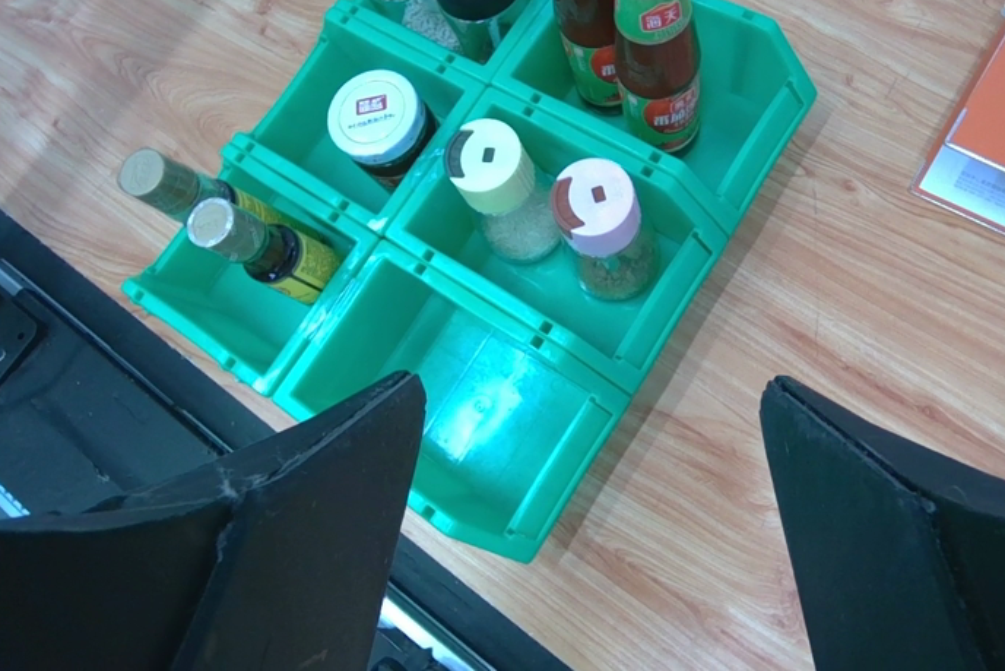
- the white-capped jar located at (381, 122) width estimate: 7 cm
